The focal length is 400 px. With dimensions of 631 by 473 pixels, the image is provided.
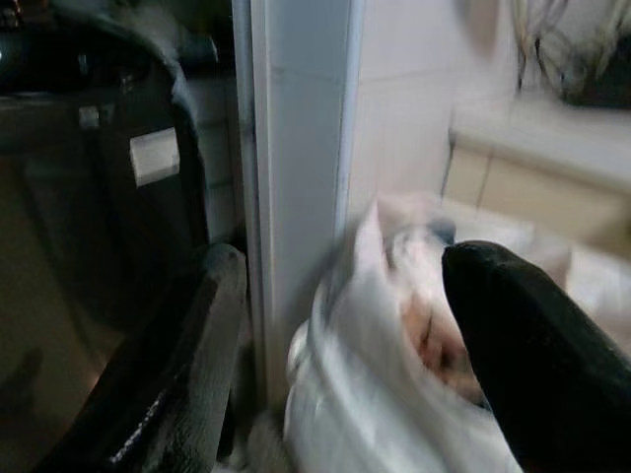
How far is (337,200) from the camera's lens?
44.5 cm

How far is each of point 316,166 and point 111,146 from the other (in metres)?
0.229

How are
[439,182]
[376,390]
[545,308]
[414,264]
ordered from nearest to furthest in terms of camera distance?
1. [545,308]
2. [376,390]
3. [414,264]
4. [439,182]

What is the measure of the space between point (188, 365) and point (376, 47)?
385 mm

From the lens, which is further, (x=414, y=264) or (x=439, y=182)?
(x=439, y=182)

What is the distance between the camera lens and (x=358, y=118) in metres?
0.405

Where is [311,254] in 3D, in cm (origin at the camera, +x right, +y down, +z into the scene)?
(-0.5, 3.0, 50.5)

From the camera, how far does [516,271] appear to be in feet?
0.249

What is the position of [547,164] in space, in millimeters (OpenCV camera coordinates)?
(286, -83, 488)

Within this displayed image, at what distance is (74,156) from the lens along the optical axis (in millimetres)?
418

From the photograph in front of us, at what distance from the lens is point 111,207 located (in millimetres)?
464

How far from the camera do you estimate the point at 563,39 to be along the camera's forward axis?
0.623 meters

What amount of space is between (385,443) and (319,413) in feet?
0.214

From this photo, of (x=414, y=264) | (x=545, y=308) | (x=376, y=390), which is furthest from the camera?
(x=414, y=264)

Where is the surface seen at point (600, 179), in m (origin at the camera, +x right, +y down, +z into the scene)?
(0.327, -0.059, 0.452)

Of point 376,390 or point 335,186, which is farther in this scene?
point 335,186

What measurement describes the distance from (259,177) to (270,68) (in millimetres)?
137

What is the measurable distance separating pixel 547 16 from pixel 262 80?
444mm

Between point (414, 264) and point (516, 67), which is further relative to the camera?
point (516, 67)

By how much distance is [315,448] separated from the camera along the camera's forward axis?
0.302 metres

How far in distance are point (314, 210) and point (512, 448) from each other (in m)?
0.412

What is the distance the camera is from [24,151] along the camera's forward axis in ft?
1.267

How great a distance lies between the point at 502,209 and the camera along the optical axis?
1.779 ft
